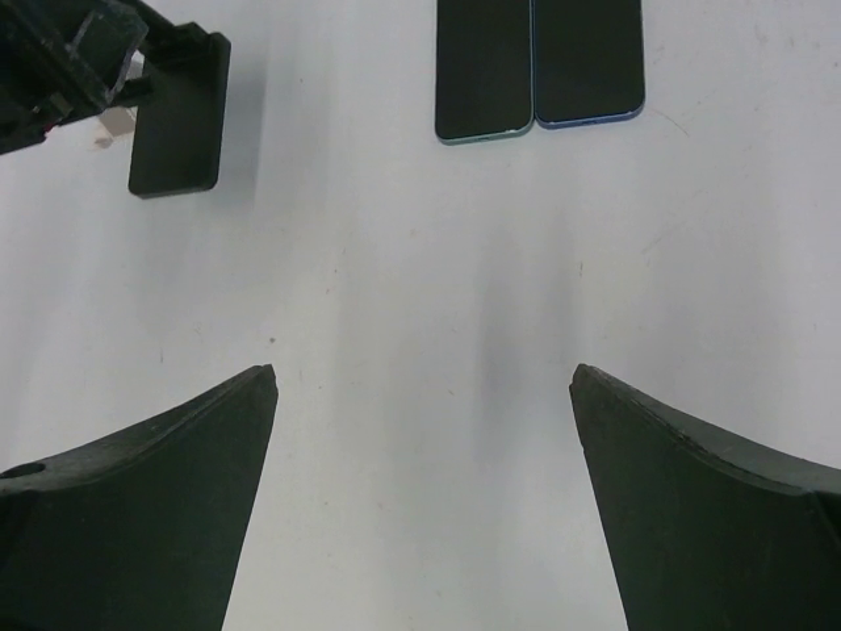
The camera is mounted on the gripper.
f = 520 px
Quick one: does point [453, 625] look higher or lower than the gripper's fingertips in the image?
lower
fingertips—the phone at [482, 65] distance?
0.296 m
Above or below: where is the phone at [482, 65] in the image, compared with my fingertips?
above
